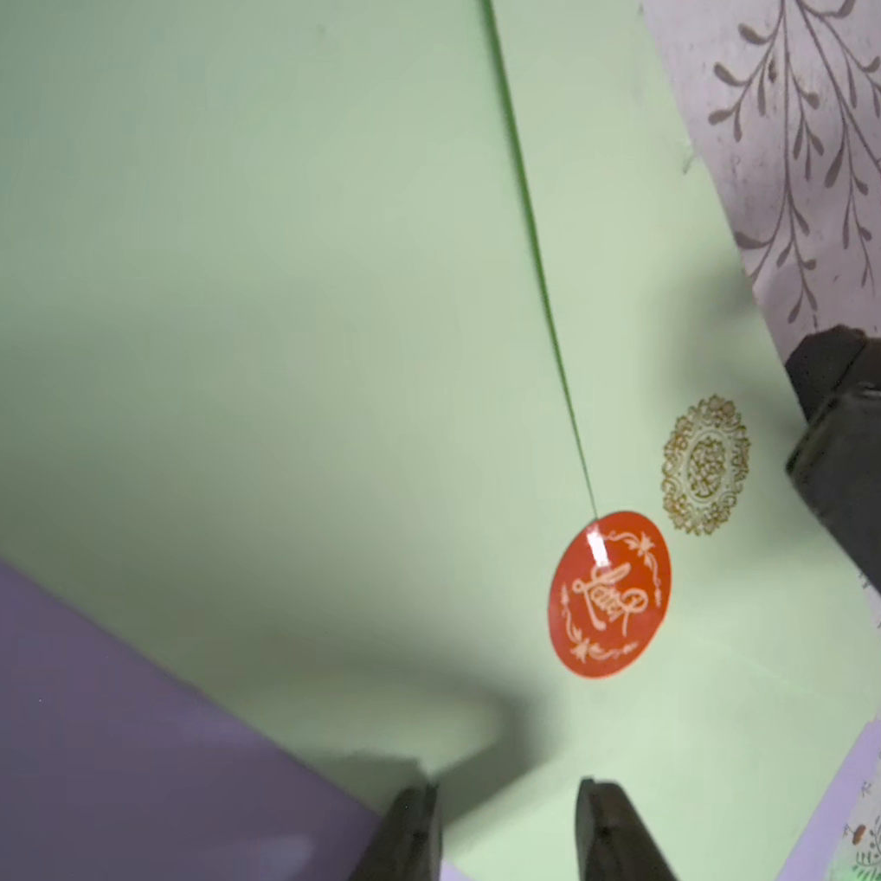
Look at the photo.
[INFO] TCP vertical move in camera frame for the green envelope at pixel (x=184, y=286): Up
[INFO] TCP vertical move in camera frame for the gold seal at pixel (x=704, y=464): Up
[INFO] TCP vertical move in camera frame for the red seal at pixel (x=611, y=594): Up
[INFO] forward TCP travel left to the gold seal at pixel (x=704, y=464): 36 millimetres
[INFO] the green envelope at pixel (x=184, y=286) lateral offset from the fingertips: Left: 35 millimetres
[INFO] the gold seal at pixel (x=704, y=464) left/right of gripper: Right
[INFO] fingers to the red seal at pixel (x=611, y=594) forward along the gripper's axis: 19 millimetres
